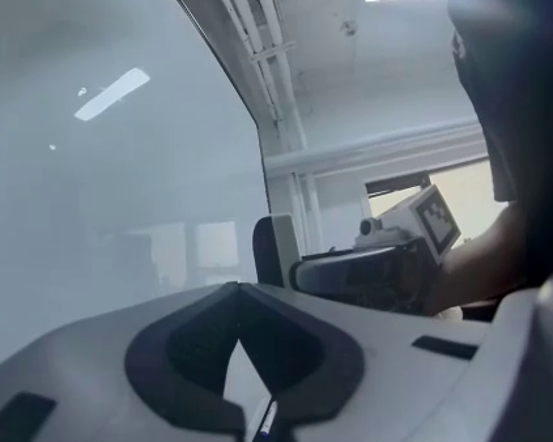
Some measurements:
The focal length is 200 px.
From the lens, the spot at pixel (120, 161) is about 13.3 centimetres away.
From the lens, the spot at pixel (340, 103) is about 226.1 centimetres away.
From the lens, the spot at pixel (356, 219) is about 233.9 centimetres away.
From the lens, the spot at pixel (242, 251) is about 40.4 centimetres away.
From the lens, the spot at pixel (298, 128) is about 196.7 centimetres away.
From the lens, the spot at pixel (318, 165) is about 206.7 centimetres away.
